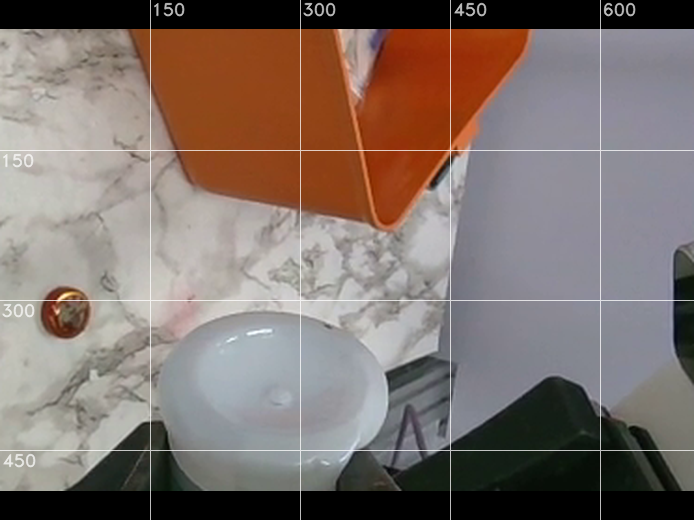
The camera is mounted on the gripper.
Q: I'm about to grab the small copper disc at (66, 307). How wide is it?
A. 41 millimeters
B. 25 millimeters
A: B
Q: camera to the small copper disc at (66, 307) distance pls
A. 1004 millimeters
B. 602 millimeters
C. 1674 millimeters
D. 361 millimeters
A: D
